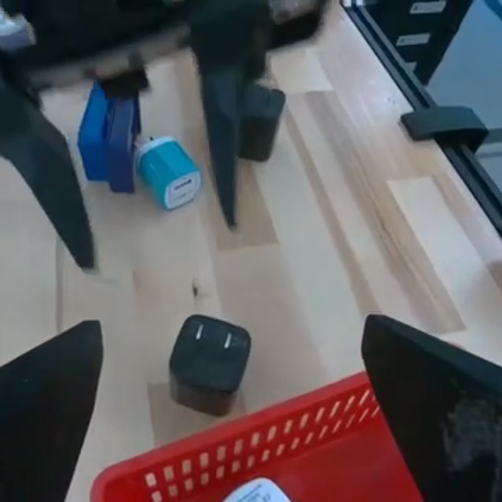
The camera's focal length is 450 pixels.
Turn the picture upside down. Is the black cube charger at (208, 359) now to the left or right of the blue block at (115, 133)?
left
Which would survive longer if the image were gradually cropped from the left: the black cube charger at (208, 359) or the blue block at (115, 133)?
the black cube charger
If a marble started at the light-blue charger at (170, 170) and rolled straight toward the left edge of the photo, would it cross the photo's centre line?
no
